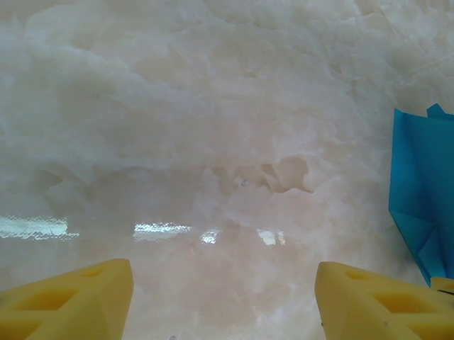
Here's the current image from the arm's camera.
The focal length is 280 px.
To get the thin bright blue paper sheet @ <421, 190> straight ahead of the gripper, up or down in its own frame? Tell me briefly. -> It's down in the gripper's frame.
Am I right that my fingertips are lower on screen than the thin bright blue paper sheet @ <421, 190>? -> Yes.
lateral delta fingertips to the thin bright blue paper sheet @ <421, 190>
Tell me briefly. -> 7.0 inches right, roughly.
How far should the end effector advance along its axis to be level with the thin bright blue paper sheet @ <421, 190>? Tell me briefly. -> The thin bright blue paper sheet @ <421, 190> is 5.8 inches ahead.
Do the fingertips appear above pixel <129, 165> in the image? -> No.
